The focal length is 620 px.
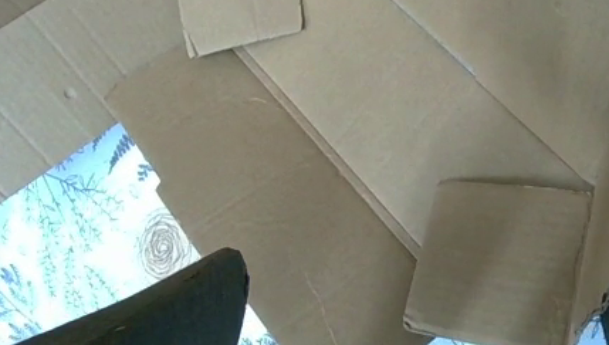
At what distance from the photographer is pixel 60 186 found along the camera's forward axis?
354 millimetres

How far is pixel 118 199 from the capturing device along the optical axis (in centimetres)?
32.7

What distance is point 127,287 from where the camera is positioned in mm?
317

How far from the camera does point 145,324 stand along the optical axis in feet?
0.34

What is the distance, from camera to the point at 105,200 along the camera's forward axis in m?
0.33

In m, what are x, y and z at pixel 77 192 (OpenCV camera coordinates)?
(-0.115, 0.011, 0.346)

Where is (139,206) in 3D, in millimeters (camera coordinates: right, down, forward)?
(-77, 17, 317)

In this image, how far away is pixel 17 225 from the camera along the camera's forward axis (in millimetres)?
372

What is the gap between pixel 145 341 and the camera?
0.335 feet

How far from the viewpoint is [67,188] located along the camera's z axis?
351 millimetres

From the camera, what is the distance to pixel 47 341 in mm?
97
